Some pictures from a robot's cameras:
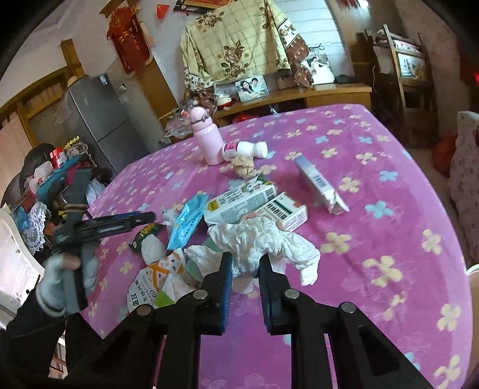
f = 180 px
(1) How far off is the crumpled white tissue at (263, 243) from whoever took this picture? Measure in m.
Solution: roughly 0.120 m
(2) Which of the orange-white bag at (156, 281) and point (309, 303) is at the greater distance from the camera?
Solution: the orange-white bag at (156, 281)
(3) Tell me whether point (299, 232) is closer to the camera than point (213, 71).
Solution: yes
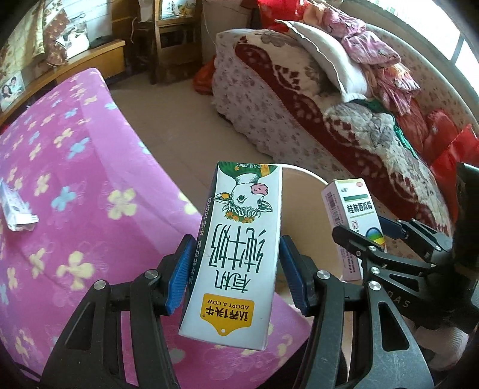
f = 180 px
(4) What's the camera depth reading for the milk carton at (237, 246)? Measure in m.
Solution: roughly 0.097 m
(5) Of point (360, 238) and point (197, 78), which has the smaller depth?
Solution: point (360, 238)
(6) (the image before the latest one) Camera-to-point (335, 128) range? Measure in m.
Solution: roughly 0.429 m
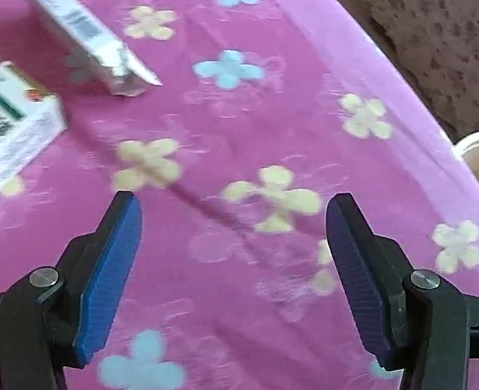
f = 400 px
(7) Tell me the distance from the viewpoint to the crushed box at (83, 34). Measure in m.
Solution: roughly 0.197 m
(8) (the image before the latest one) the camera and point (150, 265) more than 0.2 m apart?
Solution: no
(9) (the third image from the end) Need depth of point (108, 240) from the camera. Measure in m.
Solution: roughly 0.449 m
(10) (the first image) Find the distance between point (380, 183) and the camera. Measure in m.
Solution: roughly 0.244 m
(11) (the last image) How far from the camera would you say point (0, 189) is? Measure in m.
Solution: roughly 0.192 m
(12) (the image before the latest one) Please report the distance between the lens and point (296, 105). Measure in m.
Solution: roughly 0.512 m
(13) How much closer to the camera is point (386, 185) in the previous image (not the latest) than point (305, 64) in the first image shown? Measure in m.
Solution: 0.609 m
